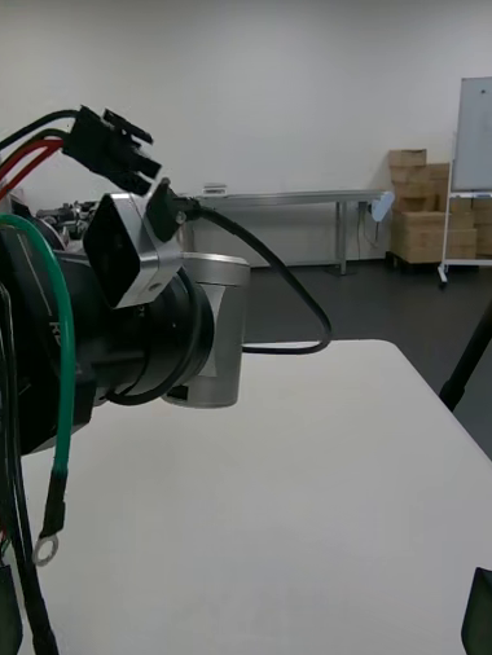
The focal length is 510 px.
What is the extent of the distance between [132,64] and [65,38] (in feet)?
2.131

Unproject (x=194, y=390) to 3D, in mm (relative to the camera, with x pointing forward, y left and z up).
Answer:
(402, 40, -50)

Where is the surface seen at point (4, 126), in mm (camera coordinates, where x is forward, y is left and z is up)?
(4900, 2324, 1939)

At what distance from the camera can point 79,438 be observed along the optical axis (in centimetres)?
83.4

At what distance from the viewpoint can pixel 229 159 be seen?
5006 mm

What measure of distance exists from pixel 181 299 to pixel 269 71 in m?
5.096

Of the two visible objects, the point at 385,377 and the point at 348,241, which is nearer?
the point at 385,377

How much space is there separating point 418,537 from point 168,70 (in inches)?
199.44

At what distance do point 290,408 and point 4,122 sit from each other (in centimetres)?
510.8

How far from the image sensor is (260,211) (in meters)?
5.158

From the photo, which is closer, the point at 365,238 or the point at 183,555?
the point at 183,555

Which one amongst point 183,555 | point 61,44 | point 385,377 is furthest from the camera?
point 61,44

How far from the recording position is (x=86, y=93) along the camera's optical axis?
4837 mm

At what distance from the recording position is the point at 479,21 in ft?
15.506

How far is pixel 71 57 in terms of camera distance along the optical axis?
4.751 m

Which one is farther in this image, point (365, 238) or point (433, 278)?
point (365, 238)

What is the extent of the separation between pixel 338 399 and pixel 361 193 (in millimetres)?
4345

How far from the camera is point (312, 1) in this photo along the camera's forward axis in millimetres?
4658

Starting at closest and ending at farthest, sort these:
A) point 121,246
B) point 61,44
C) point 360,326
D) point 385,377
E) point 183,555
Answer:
point 121,246
point 183,555
point 385,377
point 360,326
point 61,44

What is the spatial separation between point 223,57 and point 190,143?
82.4 cm

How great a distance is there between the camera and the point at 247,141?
4964 millimetres

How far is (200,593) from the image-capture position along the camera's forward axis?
1.694ft

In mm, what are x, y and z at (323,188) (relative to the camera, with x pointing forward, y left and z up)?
(5095, -769, 1387)
